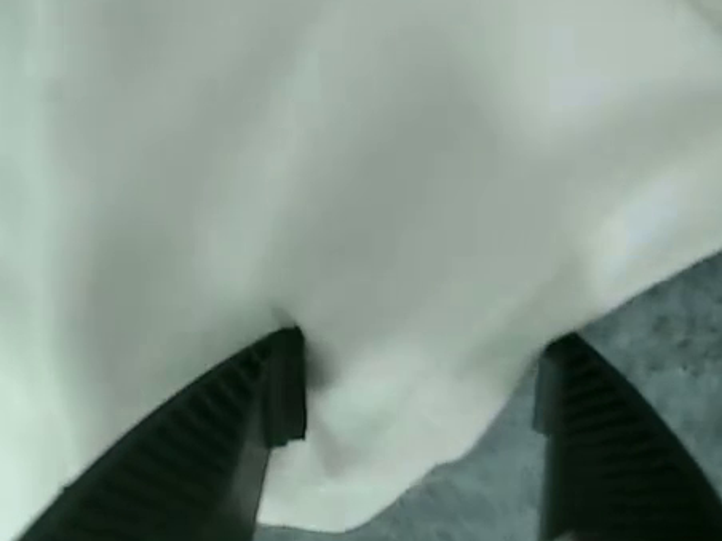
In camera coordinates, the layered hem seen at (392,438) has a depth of 14.7 centimeters.
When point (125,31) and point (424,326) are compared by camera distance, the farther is point (424,326).
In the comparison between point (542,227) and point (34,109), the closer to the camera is point (34,109).
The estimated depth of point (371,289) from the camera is 14.0 centimeters.
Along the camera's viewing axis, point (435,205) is 13.1 centimeters out.
